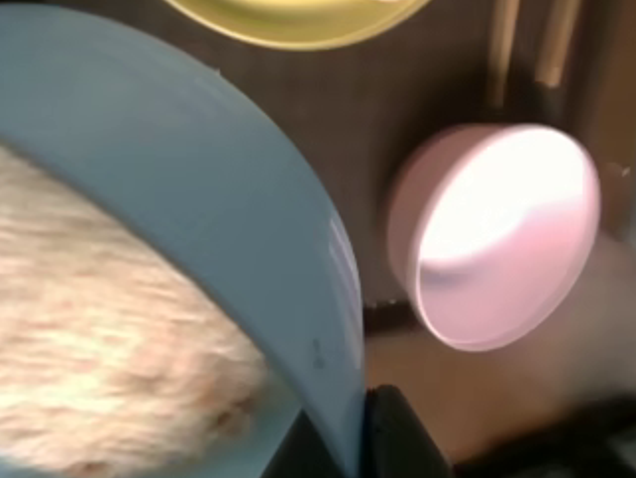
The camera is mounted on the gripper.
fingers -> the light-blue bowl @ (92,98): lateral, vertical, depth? Go 3.1 cm left, 4.7 cm up and 0.5 cm forward.
